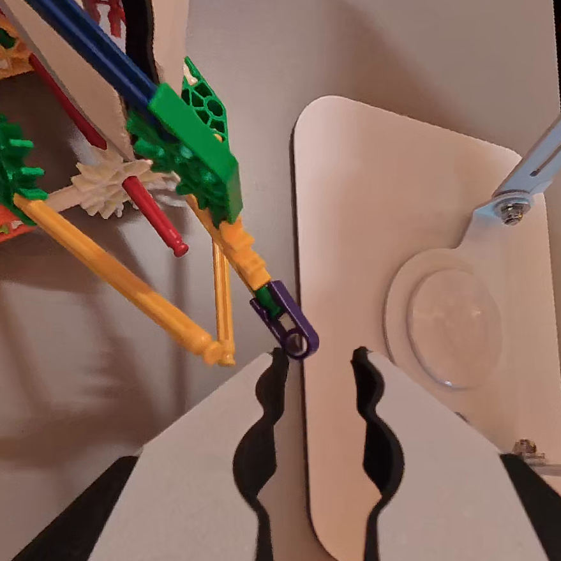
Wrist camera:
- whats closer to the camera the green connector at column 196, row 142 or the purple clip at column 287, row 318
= green connector
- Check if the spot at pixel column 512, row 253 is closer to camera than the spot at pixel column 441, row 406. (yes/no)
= no
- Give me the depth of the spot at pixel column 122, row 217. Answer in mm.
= 220
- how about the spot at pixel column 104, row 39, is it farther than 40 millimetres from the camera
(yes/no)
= yes
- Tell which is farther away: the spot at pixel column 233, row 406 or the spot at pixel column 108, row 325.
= spot at pixel column 108, row 325
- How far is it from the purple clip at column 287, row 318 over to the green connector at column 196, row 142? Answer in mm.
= 55
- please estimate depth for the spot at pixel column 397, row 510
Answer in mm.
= 74
